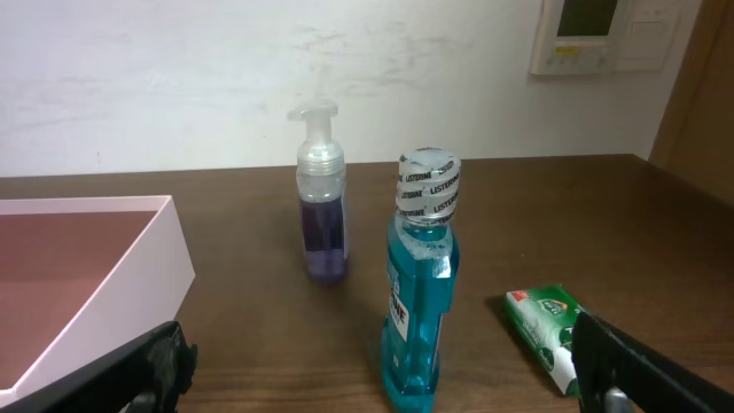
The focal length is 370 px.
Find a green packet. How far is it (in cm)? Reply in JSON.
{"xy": [544, 309], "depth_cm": 29.3}
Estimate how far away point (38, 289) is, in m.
0.356
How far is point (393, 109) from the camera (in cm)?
59.9
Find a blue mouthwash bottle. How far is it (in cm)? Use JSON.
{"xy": [421, 240], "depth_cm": 19.0}
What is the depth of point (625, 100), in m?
0.628
